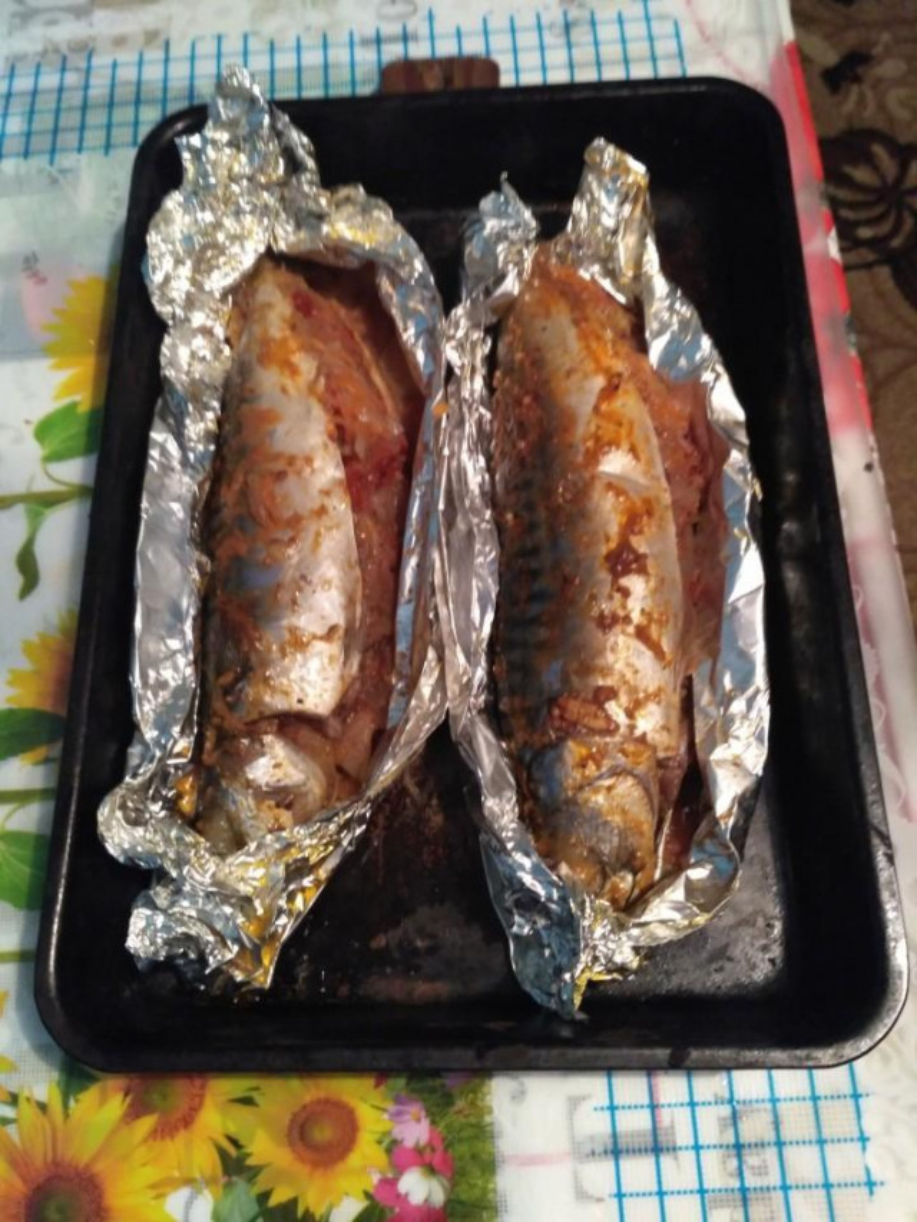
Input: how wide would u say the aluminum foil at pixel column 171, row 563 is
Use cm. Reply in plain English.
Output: The real-world width of the aluminum foil at pixel column 171, row 563 is close to 9.9 cm.
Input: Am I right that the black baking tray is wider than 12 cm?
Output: yes
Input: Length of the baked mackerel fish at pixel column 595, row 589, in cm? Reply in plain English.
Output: The longest visible dimension of the baked mackerel fish at pixel column 595, row 589 is 27.6 cm.
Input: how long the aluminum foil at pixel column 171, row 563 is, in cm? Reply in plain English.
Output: In the real world, the longest dimension of the aluminum foil at pixel column 171, row 563 is about 29.9 cm.
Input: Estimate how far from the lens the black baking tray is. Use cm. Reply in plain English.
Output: The camera sees the black baking tray at a depth of 50.6 cm.
